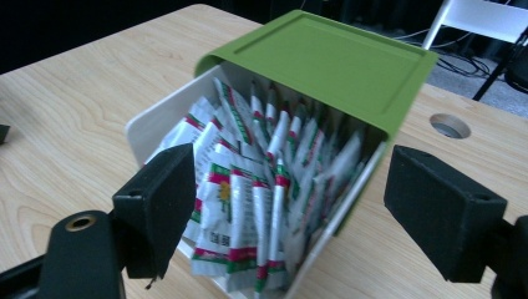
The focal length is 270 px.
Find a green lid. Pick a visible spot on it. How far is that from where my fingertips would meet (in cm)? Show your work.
Where the fingertips would meet: pixel (285, 165), depth ≈ 11.2 cm
Green lid: pixel (356, 70), depth ≈ 20.2 cm
Ahead = object depth - fingertip depth = 20.2 - 11.2 = 9.0 cm
Right of the fingertips ≈ 6.1 cm
Down from the fingertips ≈ -6.5 cm
Distance = sqrt(ahead^2 + right^2 + down^2) = sqrt(9.0^2 + 6.1^2 + (-6.5)^2) = 12.7 cm
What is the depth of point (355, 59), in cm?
21.4
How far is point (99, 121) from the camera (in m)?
0.34
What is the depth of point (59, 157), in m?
0.30
